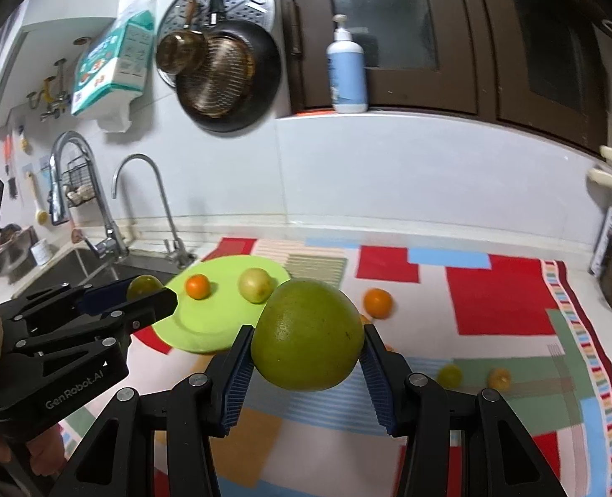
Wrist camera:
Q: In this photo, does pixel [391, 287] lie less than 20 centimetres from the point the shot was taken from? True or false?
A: False.
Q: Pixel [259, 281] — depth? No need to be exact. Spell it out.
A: Thirty-four centimetres.
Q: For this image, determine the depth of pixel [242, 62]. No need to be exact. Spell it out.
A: Thirty-two centimetres.
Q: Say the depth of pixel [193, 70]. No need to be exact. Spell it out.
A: Thirty-four centimetres.
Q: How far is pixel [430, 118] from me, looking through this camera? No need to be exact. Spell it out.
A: Thirty-four centimetres.
